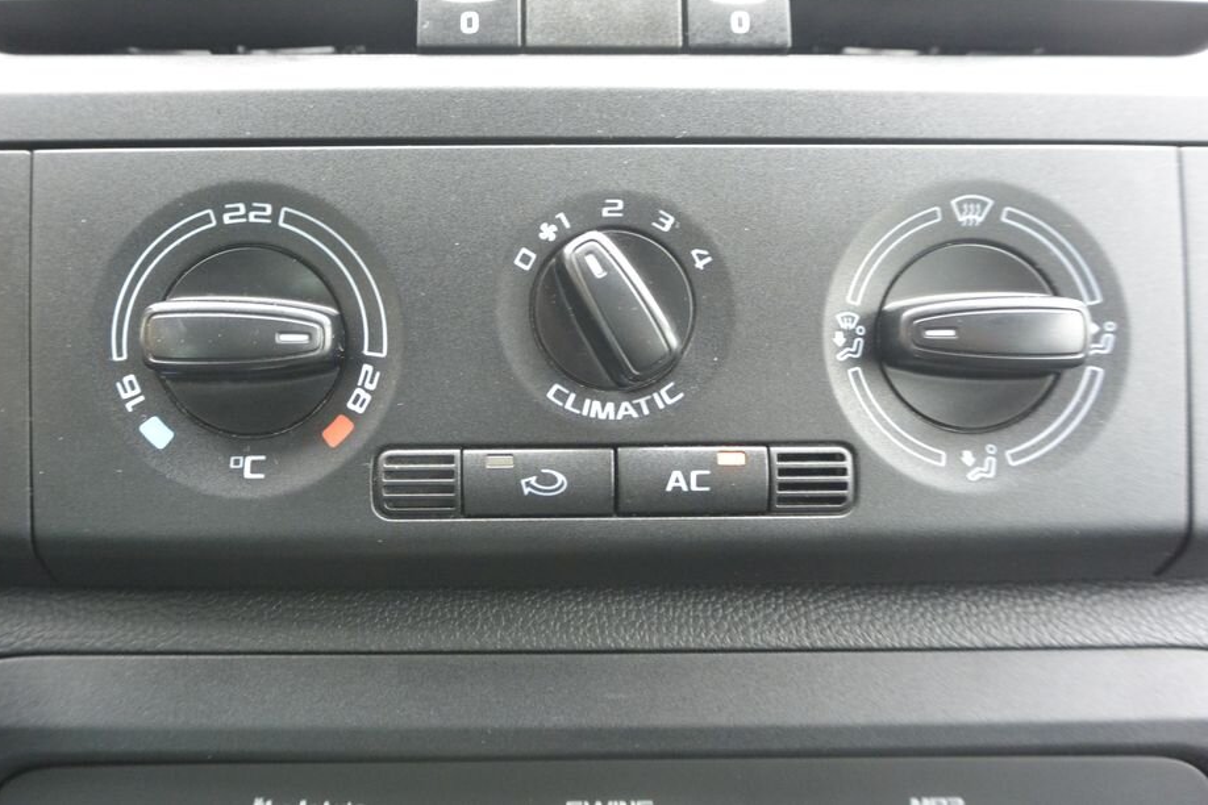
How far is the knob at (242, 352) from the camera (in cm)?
18.4
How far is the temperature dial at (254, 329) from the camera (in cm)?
18.4
